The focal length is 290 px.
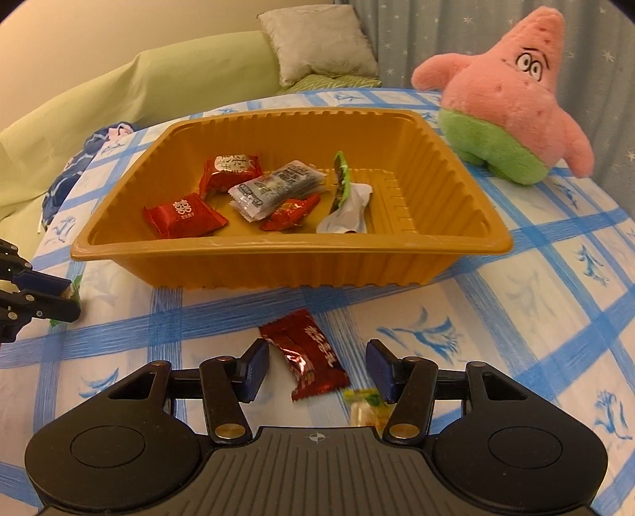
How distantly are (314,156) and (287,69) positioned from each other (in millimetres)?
938

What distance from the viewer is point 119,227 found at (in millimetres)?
182

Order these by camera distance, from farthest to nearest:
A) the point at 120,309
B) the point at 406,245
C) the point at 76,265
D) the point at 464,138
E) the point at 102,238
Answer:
1. the point at 464,138
2. the point at 76,265
3. the point at 120,309
4. the point at 102,238
5. the point at 406,245

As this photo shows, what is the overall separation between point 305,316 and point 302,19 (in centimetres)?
129.8

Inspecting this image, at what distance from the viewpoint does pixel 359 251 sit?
0.140m

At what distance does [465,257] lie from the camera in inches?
8.64

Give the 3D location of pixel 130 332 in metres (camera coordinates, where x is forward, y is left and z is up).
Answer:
(0.179, 0.134, -0.041)

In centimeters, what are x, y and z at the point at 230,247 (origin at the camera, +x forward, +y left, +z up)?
(13.9, 4.2, 1.3)

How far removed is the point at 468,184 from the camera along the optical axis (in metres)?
0.180

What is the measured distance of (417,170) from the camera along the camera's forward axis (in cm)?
24.8

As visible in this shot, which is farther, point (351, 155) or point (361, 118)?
point (351, 155)

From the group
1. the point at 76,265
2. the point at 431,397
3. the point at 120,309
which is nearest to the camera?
the point at 431,397

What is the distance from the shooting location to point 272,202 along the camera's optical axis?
238mm

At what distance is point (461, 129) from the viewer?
0.933 feet

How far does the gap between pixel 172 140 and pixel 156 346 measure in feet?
0.696

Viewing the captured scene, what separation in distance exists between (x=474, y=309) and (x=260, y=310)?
14.7 centimetres

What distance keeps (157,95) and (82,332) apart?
4.005 feet

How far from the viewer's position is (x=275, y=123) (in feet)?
0.909

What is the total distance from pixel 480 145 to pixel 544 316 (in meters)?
0.205

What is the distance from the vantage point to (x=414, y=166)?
25.5cm

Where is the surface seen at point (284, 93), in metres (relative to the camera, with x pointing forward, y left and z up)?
(0.987, 0.127, 0.700)

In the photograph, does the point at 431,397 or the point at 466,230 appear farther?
the point at 466,230
